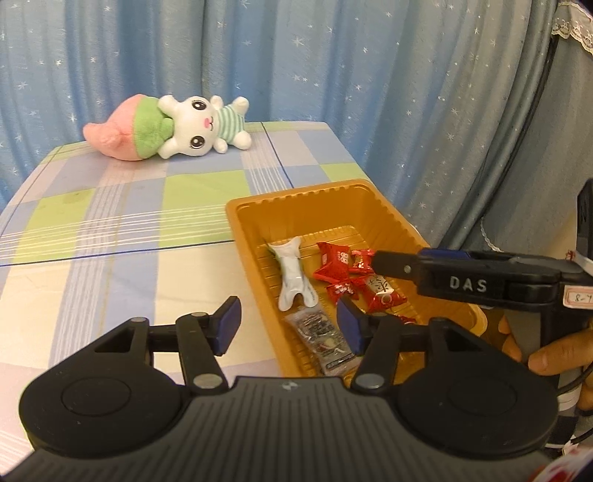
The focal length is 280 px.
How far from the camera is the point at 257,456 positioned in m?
0.038

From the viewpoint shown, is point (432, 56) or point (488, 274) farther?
point (432, 56)

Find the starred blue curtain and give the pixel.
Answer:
(333, 74)

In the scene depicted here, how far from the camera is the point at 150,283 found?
0.312 meters

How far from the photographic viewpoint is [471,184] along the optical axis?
1043mm

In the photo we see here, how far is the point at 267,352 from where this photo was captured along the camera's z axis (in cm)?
27.0

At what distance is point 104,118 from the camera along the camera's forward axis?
603 millimetres

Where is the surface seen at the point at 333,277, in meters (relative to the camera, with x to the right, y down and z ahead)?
(0.053, 0.051, 0.331)

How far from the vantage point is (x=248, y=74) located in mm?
670

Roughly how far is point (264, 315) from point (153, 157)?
452 millimetres

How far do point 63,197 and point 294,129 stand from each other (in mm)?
553

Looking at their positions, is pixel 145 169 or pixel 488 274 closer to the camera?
pixel 488 274

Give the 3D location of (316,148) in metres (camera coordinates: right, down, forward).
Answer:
(0.058, -0.191, 0.589)

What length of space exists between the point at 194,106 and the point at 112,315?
394 millimetres

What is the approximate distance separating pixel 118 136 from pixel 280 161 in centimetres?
31.9

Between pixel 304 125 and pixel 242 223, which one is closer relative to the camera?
pixel 242 223

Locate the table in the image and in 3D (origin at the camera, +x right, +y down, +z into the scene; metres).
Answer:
(111,223), at (-0.284, -0.020, 0.374)

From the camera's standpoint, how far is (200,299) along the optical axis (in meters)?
0.306

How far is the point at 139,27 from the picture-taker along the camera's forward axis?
500mm
